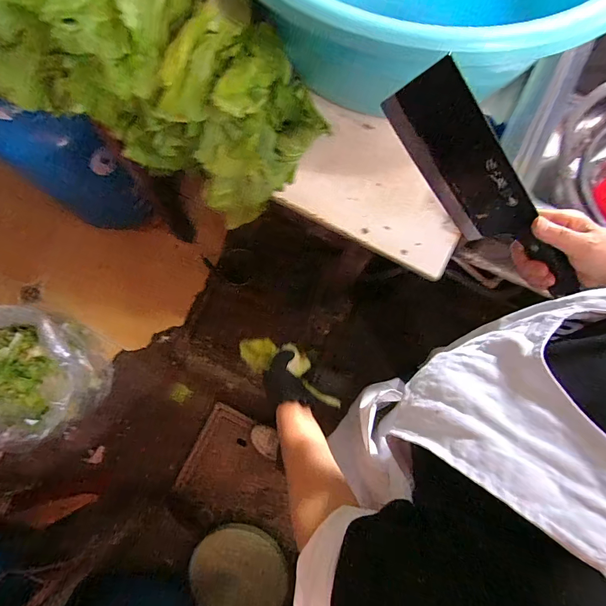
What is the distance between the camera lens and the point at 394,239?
610 mm

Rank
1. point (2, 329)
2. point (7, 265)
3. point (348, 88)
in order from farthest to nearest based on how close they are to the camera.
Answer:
point (7, 265), point (2, 329), point (348, 88)

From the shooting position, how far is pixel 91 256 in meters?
1.332

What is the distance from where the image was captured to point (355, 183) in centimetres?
62.8

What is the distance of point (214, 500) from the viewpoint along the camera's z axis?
1194mm

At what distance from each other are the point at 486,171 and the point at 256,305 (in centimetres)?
112.4

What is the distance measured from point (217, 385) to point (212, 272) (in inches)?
16.72

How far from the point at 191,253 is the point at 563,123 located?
1185 mm

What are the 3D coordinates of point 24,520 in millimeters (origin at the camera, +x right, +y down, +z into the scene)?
(-865, 676, 1117)

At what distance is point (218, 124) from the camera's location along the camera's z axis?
1.718ft

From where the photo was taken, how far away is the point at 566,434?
0.175 meters

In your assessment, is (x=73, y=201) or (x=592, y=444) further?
(x=73, y=201)

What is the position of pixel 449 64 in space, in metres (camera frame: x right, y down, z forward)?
(0.118, -0.192, 0.289)

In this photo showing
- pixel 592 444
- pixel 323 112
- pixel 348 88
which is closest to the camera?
pixel 592 444

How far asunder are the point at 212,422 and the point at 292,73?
3.539 feet

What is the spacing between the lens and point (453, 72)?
11.47 inches

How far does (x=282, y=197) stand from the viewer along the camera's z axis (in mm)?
619

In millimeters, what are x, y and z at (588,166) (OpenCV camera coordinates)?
(664, -318, 834)

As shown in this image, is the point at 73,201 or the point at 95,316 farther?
the point at 95,316

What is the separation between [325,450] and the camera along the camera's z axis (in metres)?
0.455

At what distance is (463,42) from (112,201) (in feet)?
3.620

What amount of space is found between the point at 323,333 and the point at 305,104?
926 mm

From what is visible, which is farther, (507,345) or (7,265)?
(7,265)
